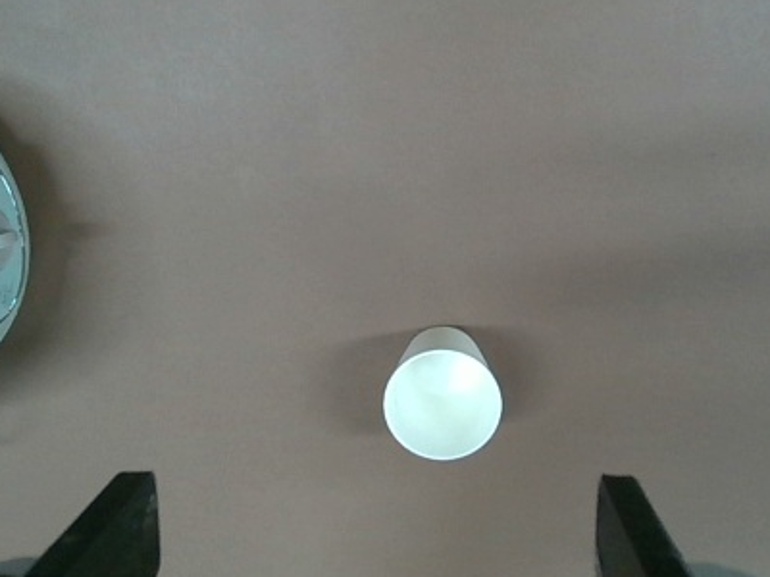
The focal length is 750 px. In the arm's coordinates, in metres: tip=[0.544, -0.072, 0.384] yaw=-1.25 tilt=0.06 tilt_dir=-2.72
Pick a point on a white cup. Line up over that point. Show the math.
White cup: at (441, 397)
Spot straight below the gripper: (406, 241)
Offset right in the picture ≈ 0.022 m
Offset up in the picture ≈ -0.092 m
Picture right, in the arm's axes = (cos(yaw), sin(yaw)) = (cos(-1.25), sin(-1.25)) = (0.315, -0.949)
Picture up, in the arm's axes = (-sin(yaw), cos(yaw)) = (0.949, 0.315)
Move = offset right × picture right + offset up × picture up = 0.022 × (0.315, -0.949) + (-0.092) × (0.949, 0.315) = (-0.080, -0.050) m
New position = tip + move = (0.544, -0.072) + (-0.080, -0.050) = (0.464, -0.122) m
Length of the move = √((-0.080)² + (-0.050)²) = 0.094 m
Already lined up (within 0.02 m)? 0.094 ≥ 0.02, so no
